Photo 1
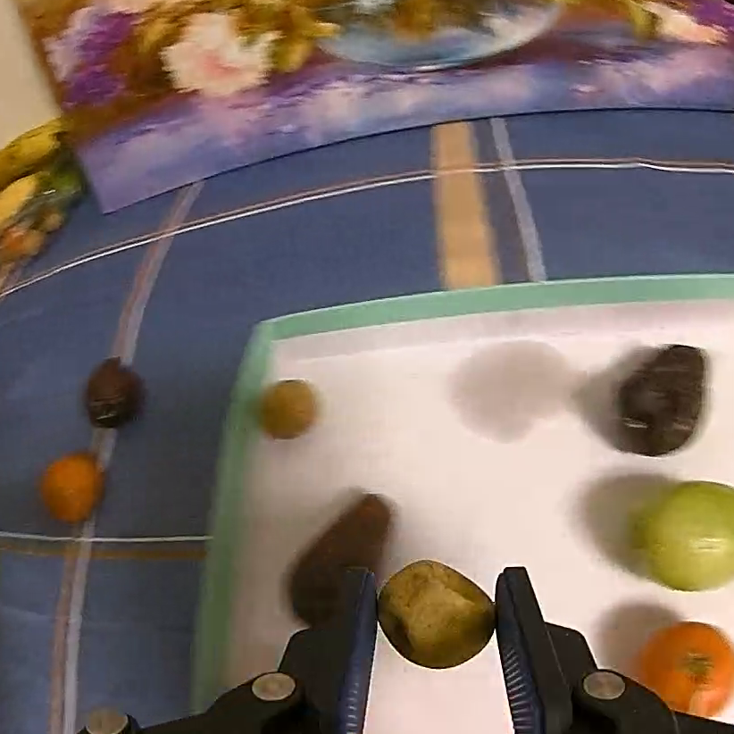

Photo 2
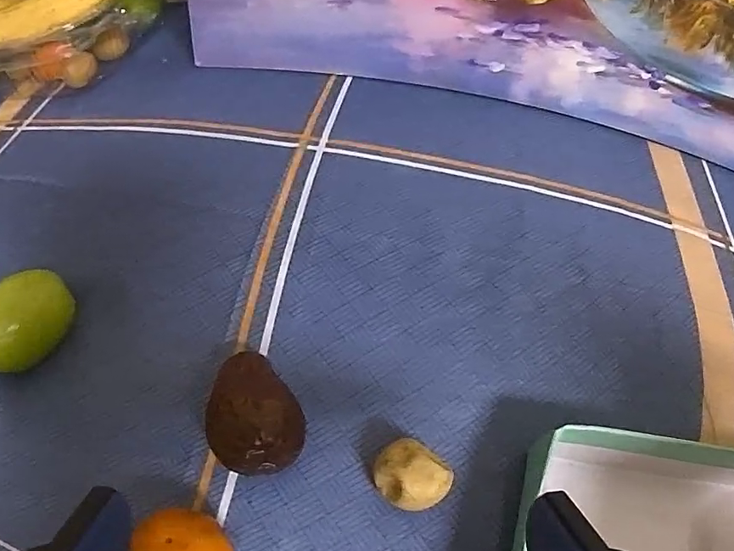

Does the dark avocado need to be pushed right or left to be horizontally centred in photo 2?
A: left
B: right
B
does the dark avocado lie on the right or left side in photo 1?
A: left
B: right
B
